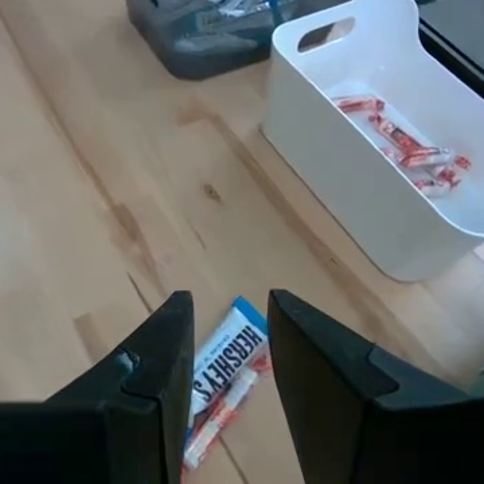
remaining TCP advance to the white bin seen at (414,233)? Approx. 5.7 inches
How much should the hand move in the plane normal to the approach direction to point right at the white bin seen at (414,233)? Right 4.6 inches and down 1.2 inches
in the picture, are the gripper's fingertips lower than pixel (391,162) Yes
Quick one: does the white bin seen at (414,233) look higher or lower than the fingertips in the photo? Higher
